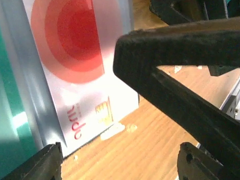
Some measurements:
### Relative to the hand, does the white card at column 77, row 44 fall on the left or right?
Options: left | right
left

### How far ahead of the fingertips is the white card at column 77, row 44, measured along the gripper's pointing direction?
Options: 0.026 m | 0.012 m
0.026 m

